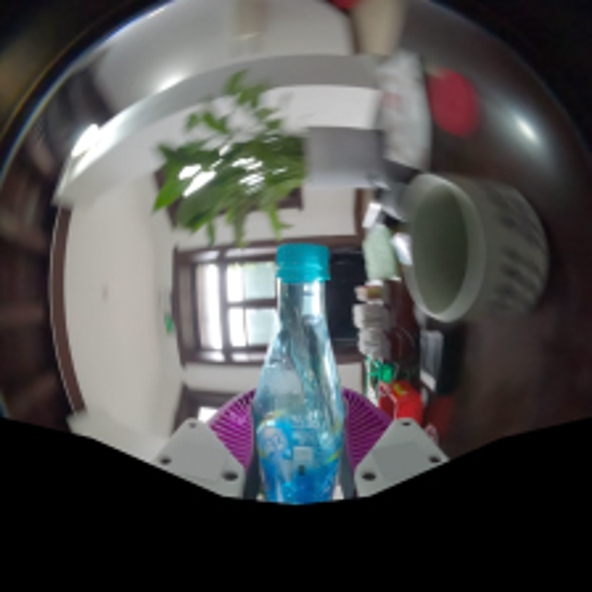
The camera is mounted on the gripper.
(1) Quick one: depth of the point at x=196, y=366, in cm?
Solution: 339.4 cm.
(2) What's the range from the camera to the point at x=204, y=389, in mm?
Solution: 3412 mm.
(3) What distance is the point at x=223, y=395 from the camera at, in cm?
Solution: 341.4 cm.
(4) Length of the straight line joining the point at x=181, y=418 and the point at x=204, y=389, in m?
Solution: 0.699 m.
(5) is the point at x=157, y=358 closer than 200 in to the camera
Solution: Yep.
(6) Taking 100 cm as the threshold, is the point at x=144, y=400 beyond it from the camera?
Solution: Yep.
